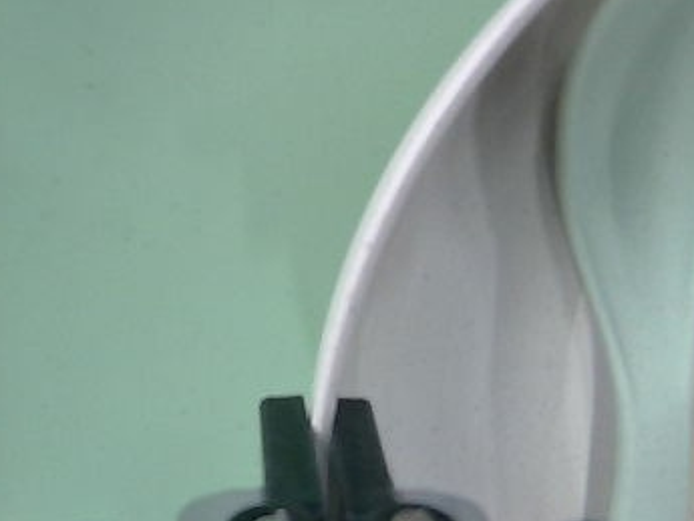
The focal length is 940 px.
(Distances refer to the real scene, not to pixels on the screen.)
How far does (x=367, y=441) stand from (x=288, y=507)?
27 mm

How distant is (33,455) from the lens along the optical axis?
0.580 ft

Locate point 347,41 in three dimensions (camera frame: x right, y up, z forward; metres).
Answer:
(0.000, 0.042, 0.181)

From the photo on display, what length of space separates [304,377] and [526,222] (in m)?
0.056

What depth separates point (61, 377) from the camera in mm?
175

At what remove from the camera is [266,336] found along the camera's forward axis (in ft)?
0.628

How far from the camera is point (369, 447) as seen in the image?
0.453ft

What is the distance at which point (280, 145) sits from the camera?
7.14 inches

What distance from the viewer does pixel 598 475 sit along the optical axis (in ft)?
0.722

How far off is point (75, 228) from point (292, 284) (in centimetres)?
4.6

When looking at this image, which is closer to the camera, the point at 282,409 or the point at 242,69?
the point at 282,409

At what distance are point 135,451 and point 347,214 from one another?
0.209 feet

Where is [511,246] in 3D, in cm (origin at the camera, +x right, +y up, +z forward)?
(3.4, 0.3, 20.0)

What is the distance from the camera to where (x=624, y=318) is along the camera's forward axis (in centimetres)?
21.2

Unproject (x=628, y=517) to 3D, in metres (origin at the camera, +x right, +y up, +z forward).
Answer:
(0.062, -0.057, 0.218)

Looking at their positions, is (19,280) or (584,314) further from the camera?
(584,314)

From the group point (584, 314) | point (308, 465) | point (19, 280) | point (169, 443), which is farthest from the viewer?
point (584, 314)

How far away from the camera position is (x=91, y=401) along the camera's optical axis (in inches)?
7.05

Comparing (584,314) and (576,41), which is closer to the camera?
(576,41)

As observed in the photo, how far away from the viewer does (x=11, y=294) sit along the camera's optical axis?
167 millimetres

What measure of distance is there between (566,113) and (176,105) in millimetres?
76

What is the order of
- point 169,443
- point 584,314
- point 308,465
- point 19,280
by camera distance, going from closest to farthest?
point 308,465 < point 19,280 < point 169,443 < point 584,314

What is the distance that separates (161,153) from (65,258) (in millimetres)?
26
